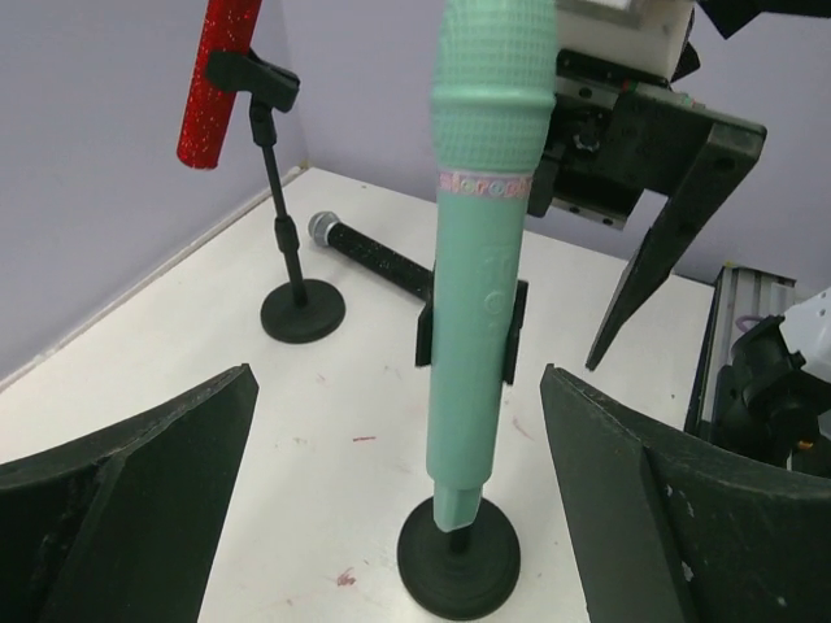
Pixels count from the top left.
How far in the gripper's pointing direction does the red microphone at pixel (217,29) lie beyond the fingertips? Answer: 37 cm
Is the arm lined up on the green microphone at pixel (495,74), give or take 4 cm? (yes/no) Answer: No
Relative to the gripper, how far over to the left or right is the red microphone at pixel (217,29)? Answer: 16 cm to the left
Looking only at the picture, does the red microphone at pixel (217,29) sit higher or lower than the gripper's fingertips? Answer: Higher
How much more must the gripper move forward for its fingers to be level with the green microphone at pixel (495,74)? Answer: 9 cm
